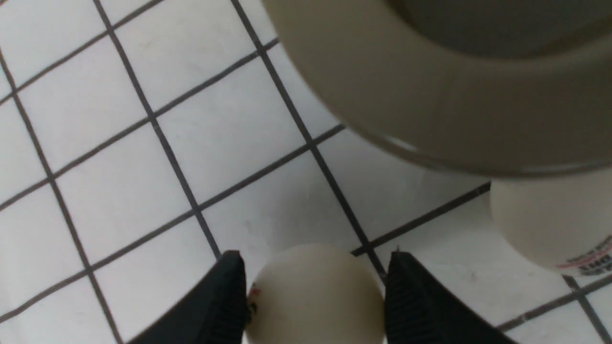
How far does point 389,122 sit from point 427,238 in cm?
9.1

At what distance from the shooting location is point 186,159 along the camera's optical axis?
154 millimetres

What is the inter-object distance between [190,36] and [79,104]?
0.050m

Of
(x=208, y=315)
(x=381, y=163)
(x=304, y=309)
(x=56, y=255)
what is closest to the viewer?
(x=208, y=315)

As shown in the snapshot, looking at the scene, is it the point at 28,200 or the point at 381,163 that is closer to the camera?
the point at 381,163

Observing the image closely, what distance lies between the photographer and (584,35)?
0.129m

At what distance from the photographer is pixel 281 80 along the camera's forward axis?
0.149 m

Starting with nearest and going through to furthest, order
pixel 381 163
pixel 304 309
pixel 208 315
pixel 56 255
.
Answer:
pixel 208 315 < pixel 304 309 < pixel 381 163 < pixel 56 255

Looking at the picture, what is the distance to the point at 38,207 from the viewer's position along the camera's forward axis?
16.4 cm

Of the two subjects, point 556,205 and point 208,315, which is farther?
point 556,205

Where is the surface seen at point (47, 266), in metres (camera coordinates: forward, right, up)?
(0.161, -0.097, -0.033)

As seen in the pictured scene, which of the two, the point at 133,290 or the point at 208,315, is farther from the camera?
the point at 133,290

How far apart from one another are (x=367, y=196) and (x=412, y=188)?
1.4 centimetres

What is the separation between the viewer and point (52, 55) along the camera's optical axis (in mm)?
169

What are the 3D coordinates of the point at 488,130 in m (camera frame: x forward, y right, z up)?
(0.049, 0.020, 0.005)

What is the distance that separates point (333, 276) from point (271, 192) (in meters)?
0.045

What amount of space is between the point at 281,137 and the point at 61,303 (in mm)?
101

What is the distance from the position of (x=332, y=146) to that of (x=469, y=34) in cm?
5.6

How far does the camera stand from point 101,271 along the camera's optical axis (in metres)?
0.157

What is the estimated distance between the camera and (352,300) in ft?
0.357

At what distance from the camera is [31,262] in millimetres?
163

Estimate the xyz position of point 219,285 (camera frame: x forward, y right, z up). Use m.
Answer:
(0.095, -0.019, -0.024)

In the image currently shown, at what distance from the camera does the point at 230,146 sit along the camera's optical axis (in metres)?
0.151
